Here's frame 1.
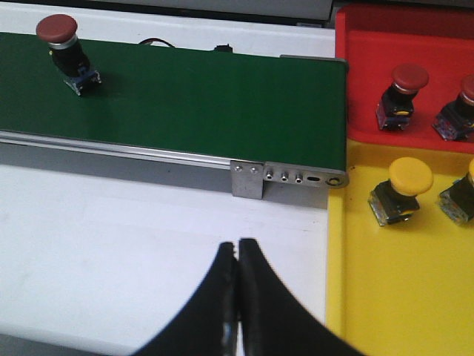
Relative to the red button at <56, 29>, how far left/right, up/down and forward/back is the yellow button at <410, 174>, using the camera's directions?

right by 32.2 cm, down by 13.6 cm, back by 2.4 cm

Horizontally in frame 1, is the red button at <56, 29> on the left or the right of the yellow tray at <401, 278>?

left

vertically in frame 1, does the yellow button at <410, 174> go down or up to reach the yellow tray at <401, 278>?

down

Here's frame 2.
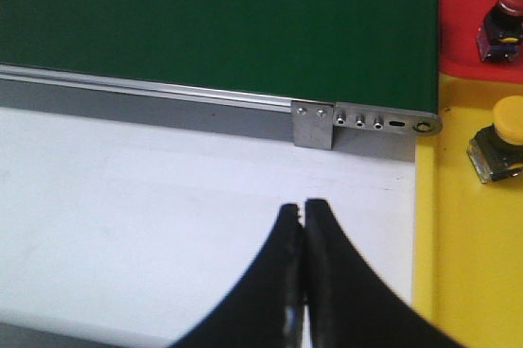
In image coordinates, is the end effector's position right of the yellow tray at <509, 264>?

no

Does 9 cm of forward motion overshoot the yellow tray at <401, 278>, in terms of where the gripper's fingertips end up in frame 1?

no

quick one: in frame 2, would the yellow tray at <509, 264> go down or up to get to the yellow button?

up

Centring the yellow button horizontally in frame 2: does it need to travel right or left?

left

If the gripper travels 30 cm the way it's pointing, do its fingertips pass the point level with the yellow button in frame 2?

yes

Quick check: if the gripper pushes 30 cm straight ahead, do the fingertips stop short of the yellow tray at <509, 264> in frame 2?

no

